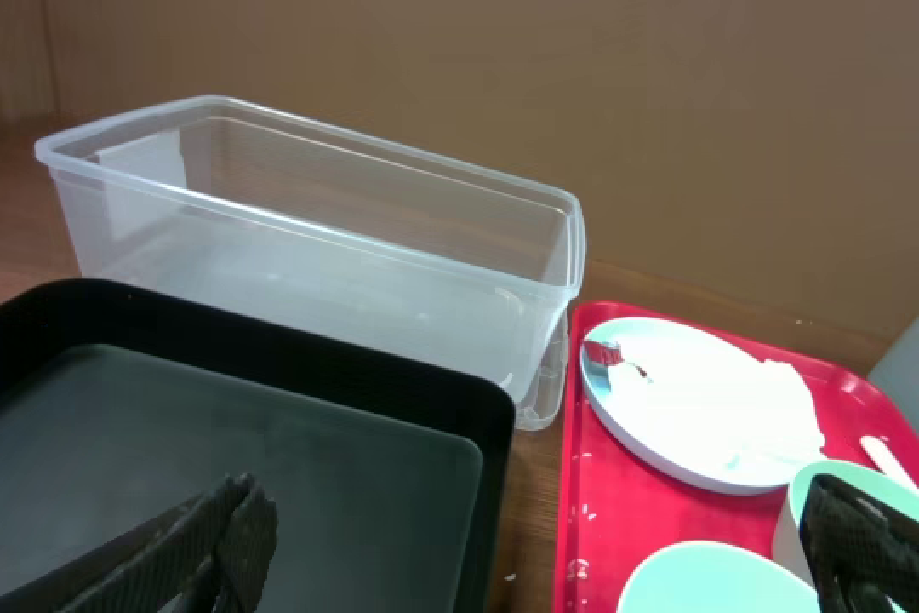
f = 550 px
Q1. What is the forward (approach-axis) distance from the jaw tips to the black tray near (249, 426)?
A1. 0.171 m.

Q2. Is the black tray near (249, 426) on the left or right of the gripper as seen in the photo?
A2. Left.

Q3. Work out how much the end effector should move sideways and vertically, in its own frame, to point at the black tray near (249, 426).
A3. Left by 0.158 m, down by 0.119 m.

